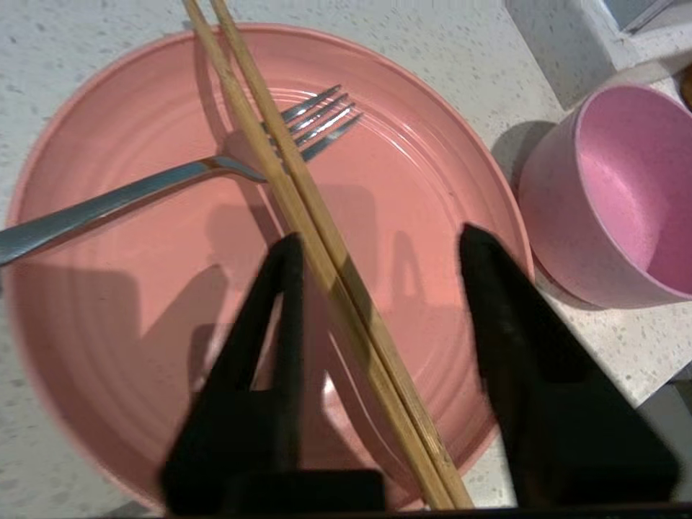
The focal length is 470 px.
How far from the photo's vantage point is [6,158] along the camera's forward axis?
0.191m

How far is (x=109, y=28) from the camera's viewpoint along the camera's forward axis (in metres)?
0.229

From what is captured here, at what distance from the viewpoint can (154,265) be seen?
0.195 meters

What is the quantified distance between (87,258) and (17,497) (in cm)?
8.6

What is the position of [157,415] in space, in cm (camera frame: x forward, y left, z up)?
(17.2, 7.0, -5.8)

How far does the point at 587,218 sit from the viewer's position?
21.5 centimetres

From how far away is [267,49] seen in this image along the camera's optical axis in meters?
0.235

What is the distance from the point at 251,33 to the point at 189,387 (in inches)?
6.59

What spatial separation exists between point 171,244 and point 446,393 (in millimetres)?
136

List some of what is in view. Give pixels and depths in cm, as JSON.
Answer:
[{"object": "fork", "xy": [69, 217], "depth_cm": 16.4}]

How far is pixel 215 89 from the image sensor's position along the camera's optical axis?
0.225 m

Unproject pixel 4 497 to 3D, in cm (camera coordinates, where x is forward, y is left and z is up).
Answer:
(15.6, 11.5, -8.0)

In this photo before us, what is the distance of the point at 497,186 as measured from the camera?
232 mm

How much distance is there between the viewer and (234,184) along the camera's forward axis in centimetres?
22.2

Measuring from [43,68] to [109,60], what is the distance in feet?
0.092
